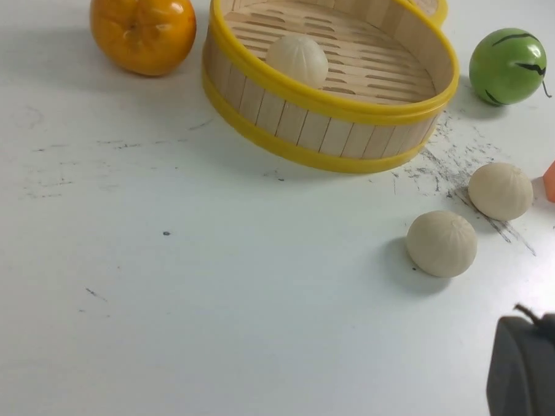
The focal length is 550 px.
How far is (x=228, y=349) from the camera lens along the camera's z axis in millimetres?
328

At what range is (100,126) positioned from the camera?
1.410 ft

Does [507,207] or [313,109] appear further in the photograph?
[507,207]

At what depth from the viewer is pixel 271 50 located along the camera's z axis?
0.460m

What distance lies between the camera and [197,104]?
475 mm

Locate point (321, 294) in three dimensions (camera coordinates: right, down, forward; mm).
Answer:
(29, 58, 370)

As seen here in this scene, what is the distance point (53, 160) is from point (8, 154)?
2.8cm

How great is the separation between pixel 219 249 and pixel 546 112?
0.431m

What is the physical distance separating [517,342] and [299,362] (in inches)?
9.62

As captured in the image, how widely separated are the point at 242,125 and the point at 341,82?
0.104m

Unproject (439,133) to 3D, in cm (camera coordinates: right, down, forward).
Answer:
(15.7, -7.3, 52.9)

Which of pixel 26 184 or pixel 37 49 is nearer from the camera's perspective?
pixel 26 184

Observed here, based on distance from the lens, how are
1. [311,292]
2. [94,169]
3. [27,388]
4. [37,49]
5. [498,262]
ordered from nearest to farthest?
[27,388], [311,292], [94,169], [498,262], [37,49]

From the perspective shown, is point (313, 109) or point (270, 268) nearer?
point (270, 268)

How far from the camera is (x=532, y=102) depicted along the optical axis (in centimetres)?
61.2

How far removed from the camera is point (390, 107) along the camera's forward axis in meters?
0.419

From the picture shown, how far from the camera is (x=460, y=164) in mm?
502

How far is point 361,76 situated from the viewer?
510 millimetres

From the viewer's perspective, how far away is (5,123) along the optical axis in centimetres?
41.2

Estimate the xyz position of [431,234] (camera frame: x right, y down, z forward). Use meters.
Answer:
(0.110, 0.019, 0.389)

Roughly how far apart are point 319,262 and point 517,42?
323mm

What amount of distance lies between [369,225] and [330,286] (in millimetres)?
71

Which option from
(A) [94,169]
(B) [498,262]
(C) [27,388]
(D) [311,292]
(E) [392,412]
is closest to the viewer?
(C) [27,388]
